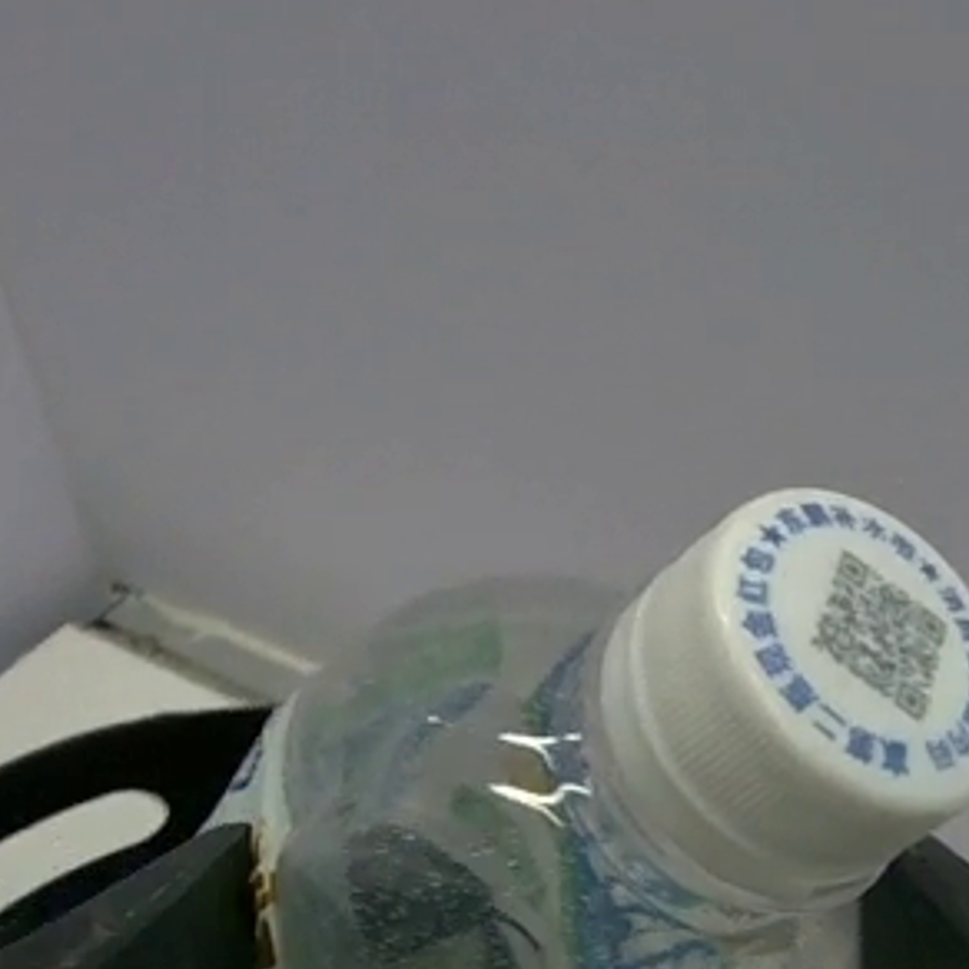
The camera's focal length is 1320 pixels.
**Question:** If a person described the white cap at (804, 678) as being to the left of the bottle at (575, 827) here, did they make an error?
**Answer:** yes

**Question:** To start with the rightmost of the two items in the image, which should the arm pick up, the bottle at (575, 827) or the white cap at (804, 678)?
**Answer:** the white cap

